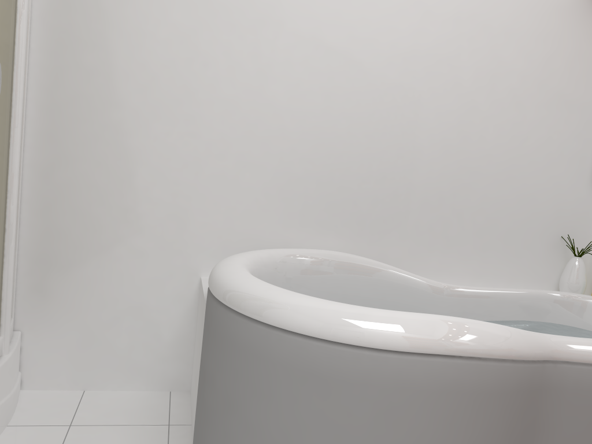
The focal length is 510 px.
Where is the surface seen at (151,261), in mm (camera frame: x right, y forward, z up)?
(-573, 2030, -155)

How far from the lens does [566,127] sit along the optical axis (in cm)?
236

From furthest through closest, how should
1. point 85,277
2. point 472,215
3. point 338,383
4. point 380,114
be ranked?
point 472,215 > point 380,114 > point 85,277 > point 338,383

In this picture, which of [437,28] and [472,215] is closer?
[437,28]

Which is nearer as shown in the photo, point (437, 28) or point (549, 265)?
point (437, 28)

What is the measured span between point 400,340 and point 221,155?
1.15m

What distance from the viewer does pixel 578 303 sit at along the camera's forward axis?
217 cm

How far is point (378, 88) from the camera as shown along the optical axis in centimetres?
214

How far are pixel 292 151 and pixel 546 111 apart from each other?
1.20 metres

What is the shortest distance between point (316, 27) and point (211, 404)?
147 centimetres

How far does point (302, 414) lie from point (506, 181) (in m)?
1.59

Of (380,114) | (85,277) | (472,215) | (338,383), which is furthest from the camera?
(472,215)

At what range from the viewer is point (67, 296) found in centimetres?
198

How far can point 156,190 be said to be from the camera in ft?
6.56

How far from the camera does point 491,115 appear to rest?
2272 millimetres

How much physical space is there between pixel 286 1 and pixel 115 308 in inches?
54.5

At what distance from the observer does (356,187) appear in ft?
7.14

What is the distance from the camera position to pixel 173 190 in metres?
2.01

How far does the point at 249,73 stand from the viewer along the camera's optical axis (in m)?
2.02

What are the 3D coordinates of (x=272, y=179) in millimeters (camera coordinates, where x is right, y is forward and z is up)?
(-98, 2095, 174)

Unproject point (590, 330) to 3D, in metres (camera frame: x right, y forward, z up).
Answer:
(1.23, 2.15, -0.45)

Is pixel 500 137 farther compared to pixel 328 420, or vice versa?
pixel 500 137

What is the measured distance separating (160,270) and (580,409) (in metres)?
1.51
